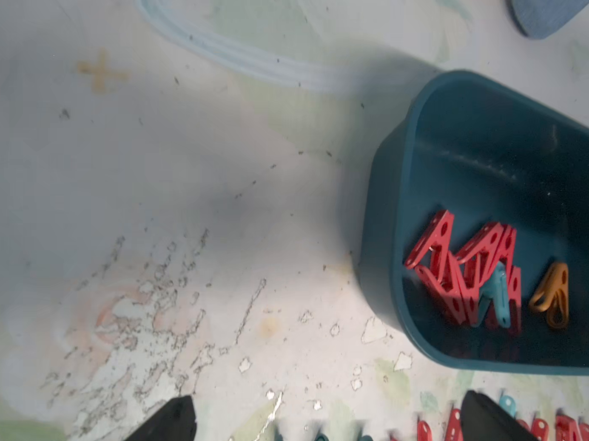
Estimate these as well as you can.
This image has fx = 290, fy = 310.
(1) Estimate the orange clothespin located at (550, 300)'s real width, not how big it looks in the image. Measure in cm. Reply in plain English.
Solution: I'd put it at 3.3 centimetres.
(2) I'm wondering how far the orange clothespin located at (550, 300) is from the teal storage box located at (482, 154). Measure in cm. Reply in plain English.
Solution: The distance is about 13.6 centimetres.
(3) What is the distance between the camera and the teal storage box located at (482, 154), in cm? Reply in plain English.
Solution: Looks like 24.8 centimetres.
